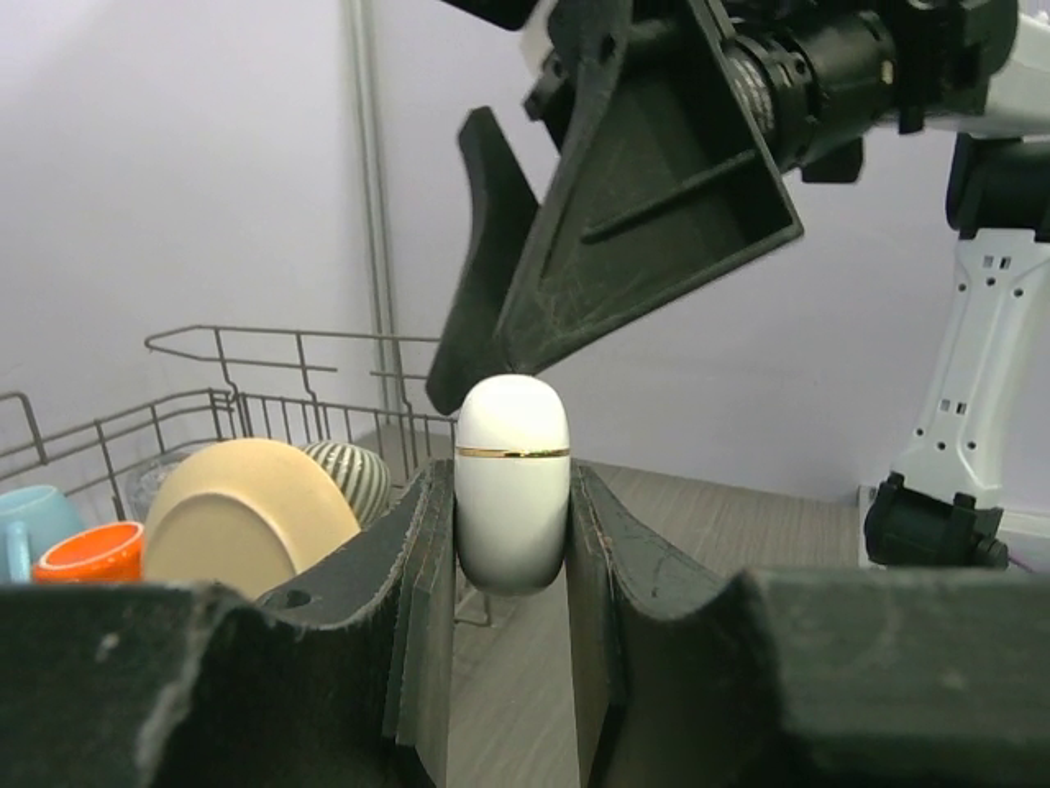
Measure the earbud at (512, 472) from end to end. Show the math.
Actual size: about 4.3 cm
Endpoints: (512, 375), (512, 595)
Apparent size = 595 - 375 = 220 px
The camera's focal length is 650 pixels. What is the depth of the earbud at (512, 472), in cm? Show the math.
Depth = focal length * actual size / apparent size = 650 * 4.3 / 220 = 12.7 cm
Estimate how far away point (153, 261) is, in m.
0.703
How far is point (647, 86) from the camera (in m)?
0.164
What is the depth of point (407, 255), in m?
1.016
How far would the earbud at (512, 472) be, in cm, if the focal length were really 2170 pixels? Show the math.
Depth = focal length * actual size / apparent size = 2170 * 4.3 / 220 = 42.4 cm
